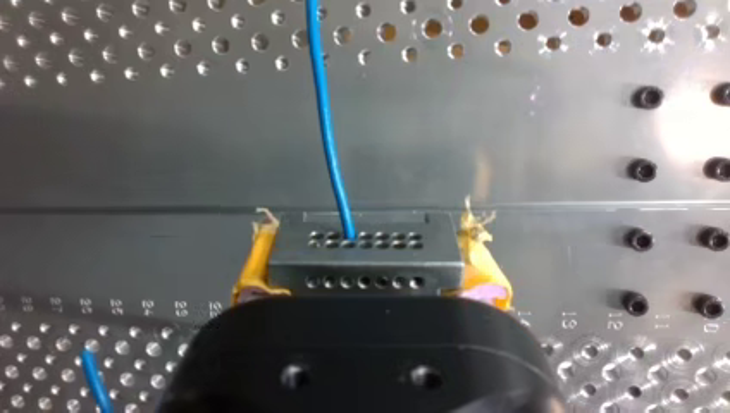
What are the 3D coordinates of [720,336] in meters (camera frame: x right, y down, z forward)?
(0.159, 0.055, 0.230)

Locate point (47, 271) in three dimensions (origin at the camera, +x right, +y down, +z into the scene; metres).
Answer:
(-0.180, 0.033, 0.295)

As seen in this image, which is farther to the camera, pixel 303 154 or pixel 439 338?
pixel 303 154

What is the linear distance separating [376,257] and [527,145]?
14.4cm

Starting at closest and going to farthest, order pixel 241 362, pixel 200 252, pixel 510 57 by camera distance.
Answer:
pixel 241 362 → pixel 510 57 → pixel 200 252

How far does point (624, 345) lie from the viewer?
0.784ft

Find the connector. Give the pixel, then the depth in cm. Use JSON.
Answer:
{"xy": [362, 246], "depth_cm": 11.4}

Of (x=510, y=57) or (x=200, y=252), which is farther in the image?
(x=200, y=252)

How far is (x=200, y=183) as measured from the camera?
0.867 feet

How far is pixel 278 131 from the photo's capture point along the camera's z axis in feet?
0.821

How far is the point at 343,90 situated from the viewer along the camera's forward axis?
0.240 m

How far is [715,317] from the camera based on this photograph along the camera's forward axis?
0.744ft

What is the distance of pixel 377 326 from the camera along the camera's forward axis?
8.0 centimetres

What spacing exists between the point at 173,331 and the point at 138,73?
0.138 metres

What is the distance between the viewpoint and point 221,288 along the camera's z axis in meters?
0.275

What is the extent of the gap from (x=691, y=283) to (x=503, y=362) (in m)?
0.197

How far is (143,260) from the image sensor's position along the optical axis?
0.281 m

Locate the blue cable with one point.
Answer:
(329, 129)
